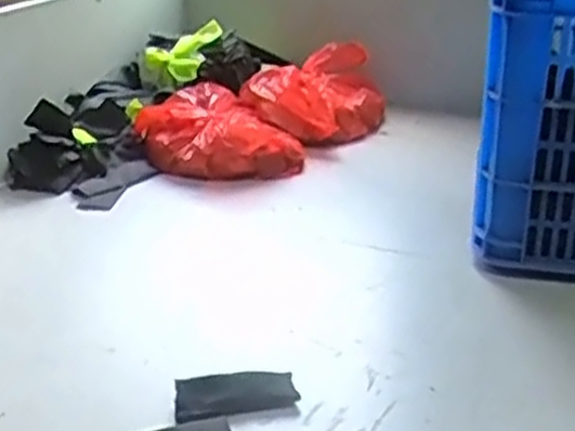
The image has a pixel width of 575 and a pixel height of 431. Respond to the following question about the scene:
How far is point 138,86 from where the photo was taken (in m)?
1.41

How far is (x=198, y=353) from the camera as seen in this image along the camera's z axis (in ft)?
2.56

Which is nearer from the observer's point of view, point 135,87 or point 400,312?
point 400,312

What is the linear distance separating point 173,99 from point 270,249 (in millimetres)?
432

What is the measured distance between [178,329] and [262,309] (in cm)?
9.4

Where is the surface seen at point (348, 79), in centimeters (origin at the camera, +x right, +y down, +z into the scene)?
(10.1, -22.6, 136.4)

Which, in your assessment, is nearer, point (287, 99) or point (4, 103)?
point (4, 103)

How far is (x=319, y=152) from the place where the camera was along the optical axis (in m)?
1.24

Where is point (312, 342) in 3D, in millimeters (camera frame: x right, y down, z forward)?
(24, 123, 794)

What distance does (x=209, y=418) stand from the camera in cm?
68.7

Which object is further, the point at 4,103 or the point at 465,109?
the point at 465,109

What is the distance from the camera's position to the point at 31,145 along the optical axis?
1159 millimetres

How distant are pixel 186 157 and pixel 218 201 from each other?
122 mm

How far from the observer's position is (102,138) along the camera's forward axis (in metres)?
1.23

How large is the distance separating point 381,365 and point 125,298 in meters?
0.30

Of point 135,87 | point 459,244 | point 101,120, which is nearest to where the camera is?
point 459,244

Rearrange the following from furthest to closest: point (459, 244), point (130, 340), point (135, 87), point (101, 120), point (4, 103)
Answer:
point (135, 87)
point (101, 120)
point (4, 103)
point (459, 244)
point (130, 340)

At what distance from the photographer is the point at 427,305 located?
876 millimetres

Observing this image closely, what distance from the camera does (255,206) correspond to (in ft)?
3.52

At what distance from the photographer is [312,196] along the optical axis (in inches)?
43.89

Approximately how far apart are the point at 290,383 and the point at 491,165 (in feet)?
1.08

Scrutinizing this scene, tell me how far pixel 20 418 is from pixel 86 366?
0.288 feet

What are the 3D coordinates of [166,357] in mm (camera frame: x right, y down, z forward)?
(-116, 136, 782)
